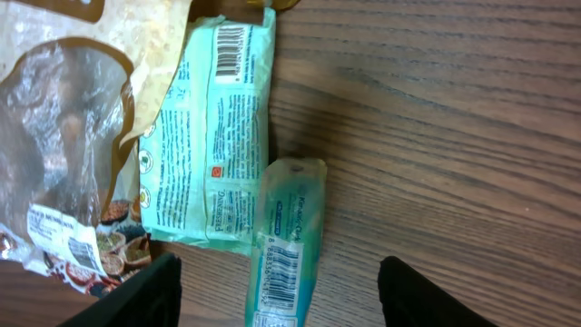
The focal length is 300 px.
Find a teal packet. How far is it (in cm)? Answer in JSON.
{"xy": [289, 218], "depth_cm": 11.7}
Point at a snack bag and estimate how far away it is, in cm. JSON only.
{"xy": [89, 54], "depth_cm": 14.7}
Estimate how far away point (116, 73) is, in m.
0.15
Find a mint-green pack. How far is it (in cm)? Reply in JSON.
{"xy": [204, 142], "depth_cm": 15.2}
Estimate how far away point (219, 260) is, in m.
0.19
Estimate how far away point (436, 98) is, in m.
0.15
